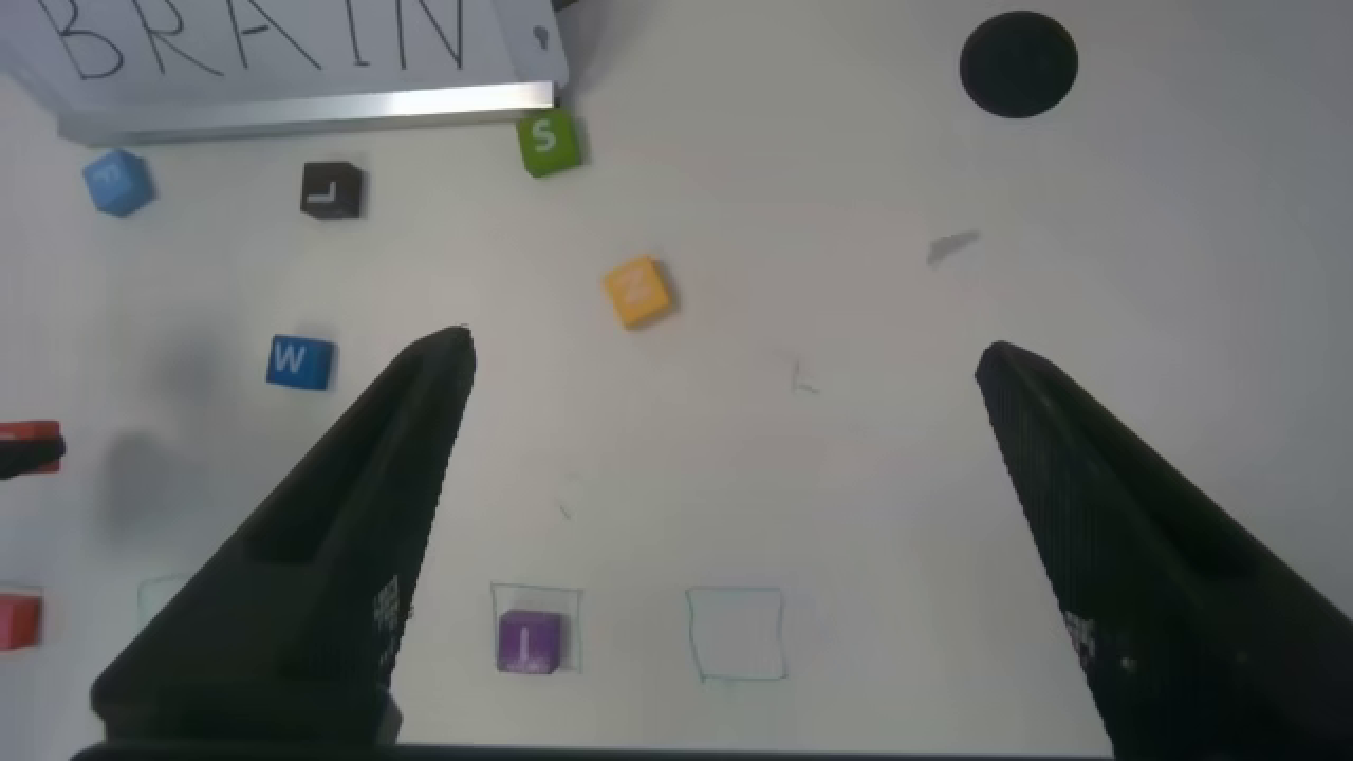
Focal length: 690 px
How wide is the block at (119, 187), so I know how far to open the claw? A rough figure will do.
Answer:
4 centimeters
Tell me how wide the green square at (546, 136) is.
A: 3 centimeters B: 2 centimeters
Answer:
A
Camera distance of the block at (119, 187)?
A: 90 centimeters B: 42 centimeters C: 193 centimeters D: 413 centimeters
Answer:
B
